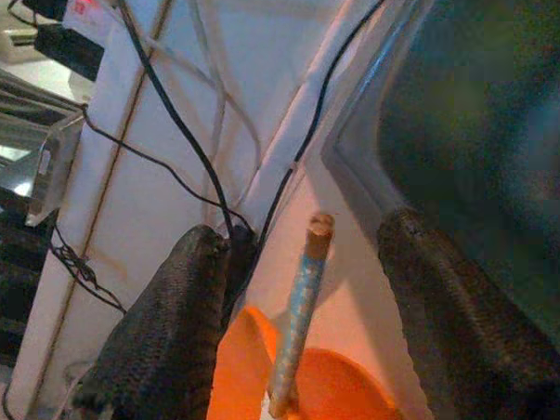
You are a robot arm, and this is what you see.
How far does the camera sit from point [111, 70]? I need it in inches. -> 14.5 inches.
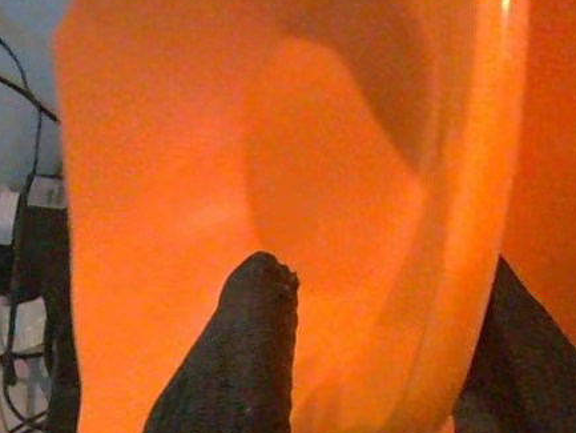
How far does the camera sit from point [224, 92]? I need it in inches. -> 7.4 inches.
